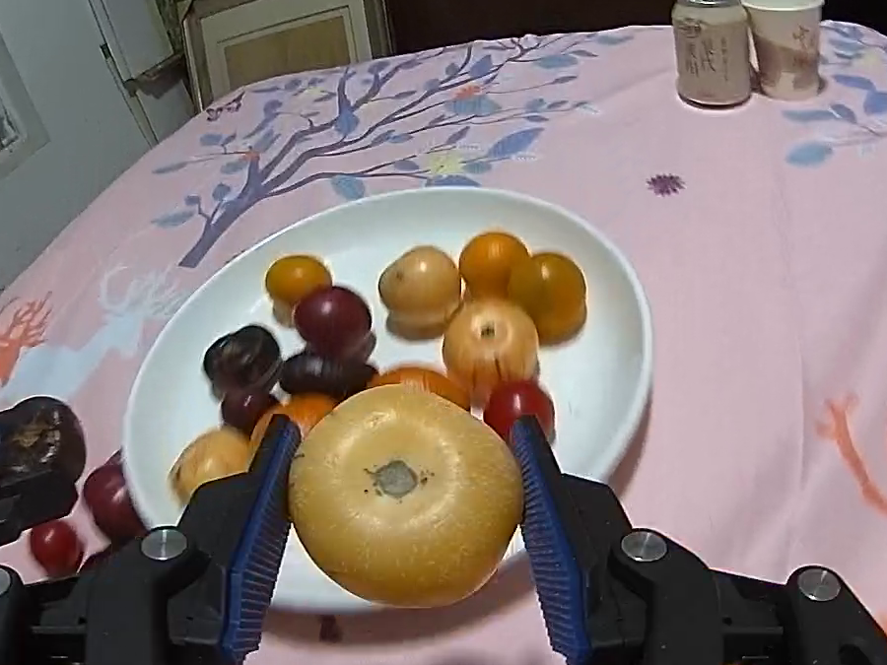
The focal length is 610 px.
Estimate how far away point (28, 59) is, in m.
1.231
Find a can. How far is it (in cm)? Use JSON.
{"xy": [707, 17], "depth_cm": 39.5}
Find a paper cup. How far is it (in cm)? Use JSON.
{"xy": [784, 17], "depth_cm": 37.2}
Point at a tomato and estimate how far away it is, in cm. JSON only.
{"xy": [548, 288], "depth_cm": 26.8}
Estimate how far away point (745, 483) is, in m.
0.198
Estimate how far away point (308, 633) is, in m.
0.205
